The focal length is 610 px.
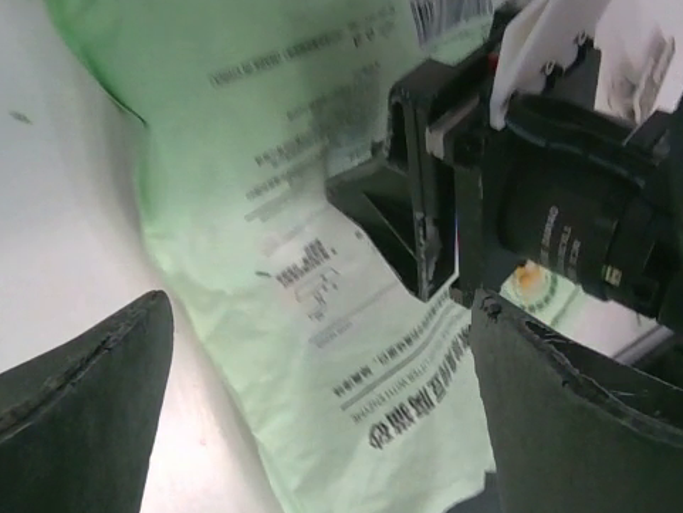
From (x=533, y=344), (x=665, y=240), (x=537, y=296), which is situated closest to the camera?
(x=533, y=344)

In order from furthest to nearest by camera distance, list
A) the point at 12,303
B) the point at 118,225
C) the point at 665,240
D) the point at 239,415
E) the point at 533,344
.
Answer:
the point at 239,415
the point at 118,225
the point at 12,303
the point at 665,240
the point at 533,344

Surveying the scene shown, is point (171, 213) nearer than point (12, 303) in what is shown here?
No

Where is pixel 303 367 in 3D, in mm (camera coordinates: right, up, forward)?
(-19, -54, 301)

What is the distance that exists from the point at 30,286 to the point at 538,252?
0.187 metres

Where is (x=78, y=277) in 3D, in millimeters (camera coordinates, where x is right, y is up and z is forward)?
(-105, -8, 241)

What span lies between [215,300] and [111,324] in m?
0.157

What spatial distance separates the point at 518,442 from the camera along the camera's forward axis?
11.3 centimetres

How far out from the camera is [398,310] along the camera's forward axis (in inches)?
12.92

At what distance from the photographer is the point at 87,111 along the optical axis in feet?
0.793

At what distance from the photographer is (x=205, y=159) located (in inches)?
9.57

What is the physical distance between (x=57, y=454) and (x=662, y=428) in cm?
7.8

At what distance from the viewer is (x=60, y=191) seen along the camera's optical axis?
0.775 ft

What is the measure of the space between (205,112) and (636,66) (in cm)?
38.0

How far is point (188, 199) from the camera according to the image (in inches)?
9.89

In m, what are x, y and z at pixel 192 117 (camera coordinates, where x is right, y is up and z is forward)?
(-0.058, 0.054, 0.233)

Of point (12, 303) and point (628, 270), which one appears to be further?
point (12, 303)

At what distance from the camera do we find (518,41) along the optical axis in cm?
17.1

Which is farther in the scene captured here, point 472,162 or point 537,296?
point 537,296

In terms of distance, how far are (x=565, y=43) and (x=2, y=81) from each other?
20.1cm

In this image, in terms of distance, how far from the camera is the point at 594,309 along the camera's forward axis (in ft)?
1.450

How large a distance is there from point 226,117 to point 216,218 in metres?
0.046

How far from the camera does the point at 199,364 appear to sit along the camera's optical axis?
0.889 feet
